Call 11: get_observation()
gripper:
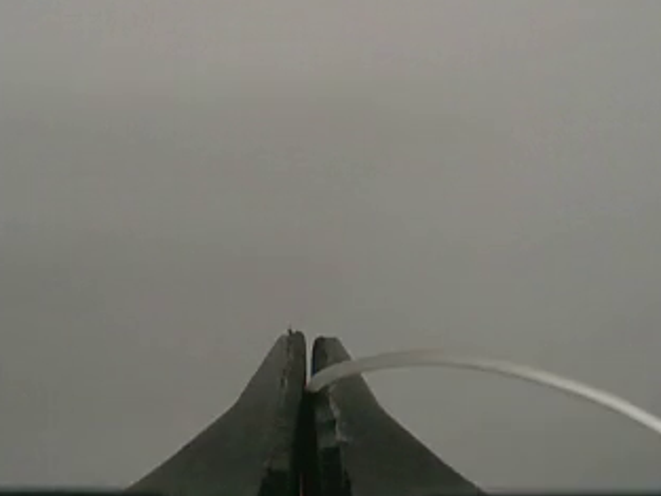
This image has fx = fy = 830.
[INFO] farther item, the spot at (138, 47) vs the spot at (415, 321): The spot at (415, 321).
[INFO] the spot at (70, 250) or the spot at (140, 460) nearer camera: The spot at (70, 250).
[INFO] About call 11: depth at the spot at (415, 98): 44 cm.
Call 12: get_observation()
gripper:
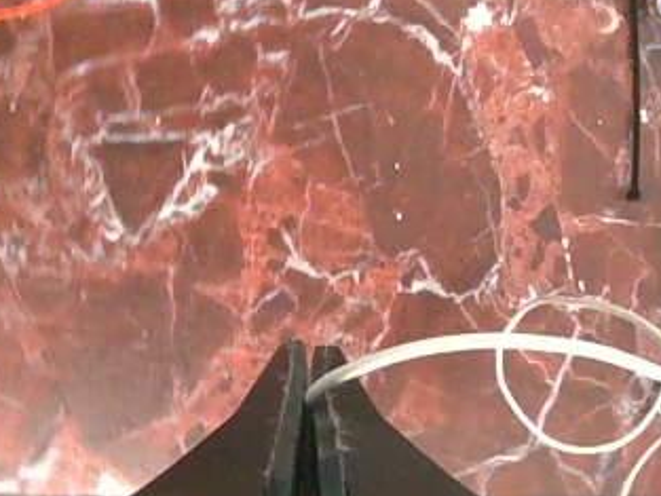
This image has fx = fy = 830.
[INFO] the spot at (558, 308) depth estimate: 50 cm.
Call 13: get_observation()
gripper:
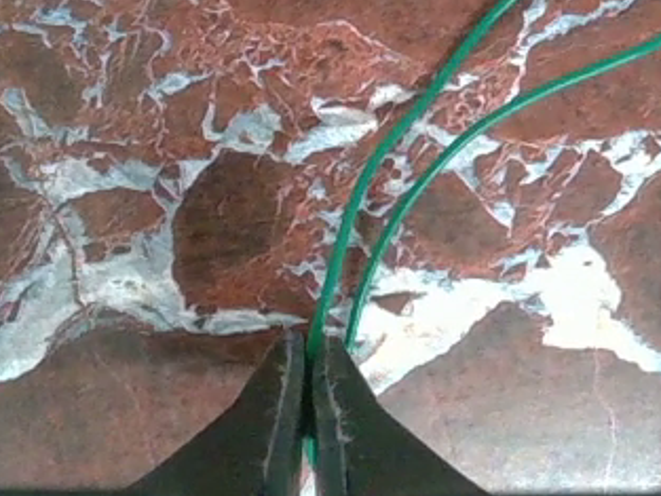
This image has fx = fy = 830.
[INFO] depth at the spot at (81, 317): 15 cm.
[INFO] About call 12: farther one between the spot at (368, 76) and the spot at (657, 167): The spot at (657, 167).
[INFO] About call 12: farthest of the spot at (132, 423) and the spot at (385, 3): The spot at (385, 3).
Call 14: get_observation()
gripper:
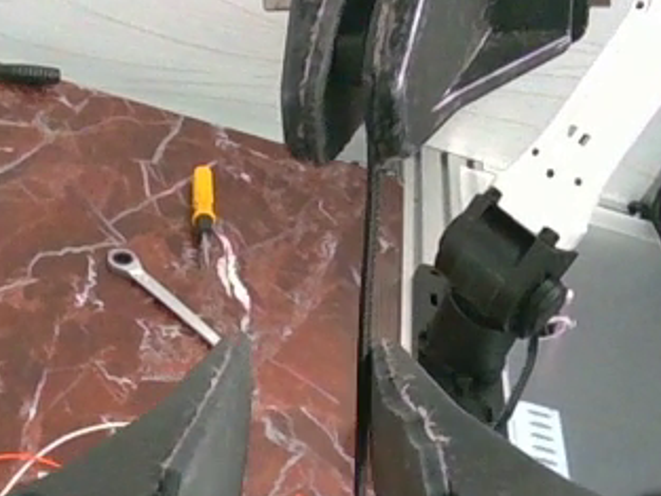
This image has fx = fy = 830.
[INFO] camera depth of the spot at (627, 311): 76 cm.
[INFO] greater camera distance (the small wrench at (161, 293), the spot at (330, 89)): The small wrench at (161, 293).
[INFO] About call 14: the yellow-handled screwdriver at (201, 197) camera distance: 68 cm.
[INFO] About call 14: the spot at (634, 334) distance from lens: 74 cm.
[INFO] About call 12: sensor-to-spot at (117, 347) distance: 32 cm.
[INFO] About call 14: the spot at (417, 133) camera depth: 12 cm.
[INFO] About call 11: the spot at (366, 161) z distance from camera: 46 cm.
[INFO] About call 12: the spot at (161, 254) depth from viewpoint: 33 cm.
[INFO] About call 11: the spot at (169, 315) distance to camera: 49 cm.
